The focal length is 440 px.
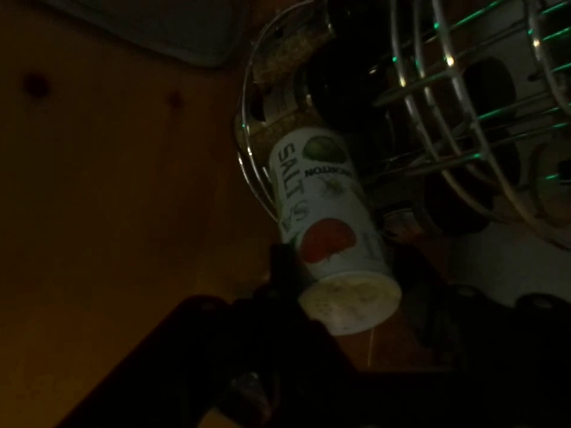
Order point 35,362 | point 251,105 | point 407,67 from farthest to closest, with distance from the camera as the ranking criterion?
point 251,105, point 35,362, point 407,67

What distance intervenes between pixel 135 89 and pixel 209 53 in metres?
0.055

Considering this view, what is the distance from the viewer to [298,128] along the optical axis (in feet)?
0.705

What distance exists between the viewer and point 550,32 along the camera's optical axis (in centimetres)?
23.1

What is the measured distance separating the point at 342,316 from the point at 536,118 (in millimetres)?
142

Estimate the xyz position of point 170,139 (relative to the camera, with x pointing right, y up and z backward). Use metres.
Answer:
(-0.071, 0.046, -0.265)

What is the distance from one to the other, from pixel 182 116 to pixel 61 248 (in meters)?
0.107

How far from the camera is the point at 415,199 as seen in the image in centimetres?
25.2

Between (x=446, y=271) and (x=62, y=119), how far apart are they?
335 millimetres

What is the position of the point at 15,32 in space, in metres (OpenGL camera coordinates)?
(-0.142, 0.095, -0.224)

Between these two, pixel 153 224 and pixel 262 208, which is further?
pixel 262 208

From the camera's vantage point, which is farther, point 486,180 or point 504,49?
point 504,49

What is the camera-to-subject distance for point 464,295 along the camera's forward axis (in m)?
0.127

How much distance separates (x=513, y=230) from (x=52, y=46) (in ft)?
1.249

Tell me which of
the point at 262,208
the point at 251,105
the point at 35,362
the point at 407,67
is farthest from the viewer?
the point at 262,208

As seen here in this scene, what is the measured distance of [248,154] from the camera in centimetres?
25.1

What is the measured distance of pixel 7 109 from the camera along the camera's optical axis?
0.714 feet

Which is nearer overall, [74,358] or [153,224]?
[74,358]

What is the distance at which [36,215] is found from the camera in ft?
0.718

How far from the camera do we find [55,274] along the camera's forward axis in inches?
8.67

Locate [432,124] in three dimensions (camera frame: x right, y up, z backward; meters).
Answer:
(0.061, 0.038, -0.186)

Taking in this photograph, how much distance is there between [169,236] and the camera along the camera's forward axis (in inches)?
10.12
